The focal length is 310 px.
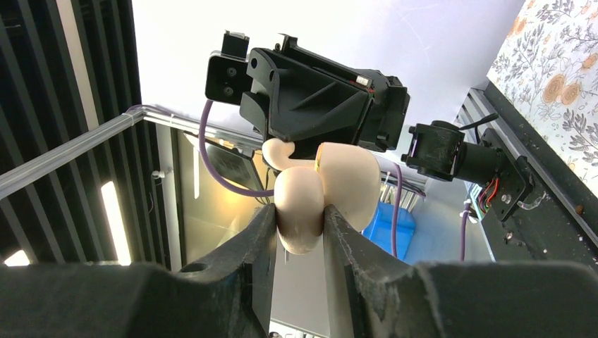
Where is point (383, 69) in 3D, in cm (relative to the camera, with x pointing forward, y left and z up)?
(74.8, -20.2, 25.4)

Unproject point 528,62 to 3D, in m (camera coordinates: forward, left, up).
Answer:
(0.500, -0.376, 0.183)

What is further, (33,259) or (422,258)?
(33,259)

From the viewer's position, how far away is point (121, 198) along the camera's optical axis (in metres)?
2.774

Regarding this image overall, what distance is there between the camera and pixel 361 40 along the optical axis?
2.371ft

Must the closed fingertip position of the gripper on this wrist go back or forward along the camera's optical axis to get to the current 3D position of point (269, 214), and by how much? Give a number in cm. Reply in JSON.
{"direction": "back", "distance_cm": 2.6}

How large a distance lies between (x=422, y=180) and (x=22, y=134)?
2.403m

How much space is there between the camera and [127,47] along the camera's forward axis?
233.5 cm

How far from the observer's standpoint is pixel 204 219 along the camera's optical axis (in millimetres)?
3742

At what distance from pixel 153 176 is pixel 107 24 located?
144.3 centimetres

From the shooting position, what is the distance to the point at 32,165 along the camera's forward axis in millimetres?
666

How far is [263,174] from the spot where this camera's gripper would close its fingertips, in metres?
0.858

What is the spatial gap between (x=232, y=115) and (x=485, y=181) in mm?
693

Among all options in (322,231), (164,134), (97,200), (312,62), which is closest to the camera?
(322,231)

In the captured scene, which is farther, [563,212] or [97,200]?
[97,200]

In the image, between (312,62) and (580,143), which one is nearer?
(312,62)

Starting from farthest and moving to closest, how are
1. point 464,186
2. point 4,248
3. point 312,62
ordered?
point 4,248, point 464,186, point 312,62

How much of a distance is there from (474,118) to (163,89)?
856mm

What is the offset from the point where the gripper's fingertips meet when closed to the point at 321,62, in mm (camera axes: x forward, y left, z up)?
(81, -15, 102)

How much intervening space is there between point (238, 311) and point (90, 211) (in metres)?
2.900

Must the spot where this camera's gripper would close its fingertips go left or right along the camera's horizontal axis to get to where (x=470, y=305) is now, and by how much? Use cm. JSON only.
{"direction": "right", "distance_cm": 1.8}

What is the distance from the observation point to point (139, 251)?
3277 mm

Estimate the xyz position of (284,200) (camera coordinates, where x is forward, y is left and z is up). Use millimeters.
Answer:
(131, 7, -12)

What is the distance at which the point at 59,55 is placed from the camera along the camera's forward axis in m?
1.855

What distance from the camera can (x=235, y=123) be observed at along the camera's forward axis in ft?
3.074

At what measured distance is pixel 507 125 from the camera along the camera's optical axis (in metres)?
0.524
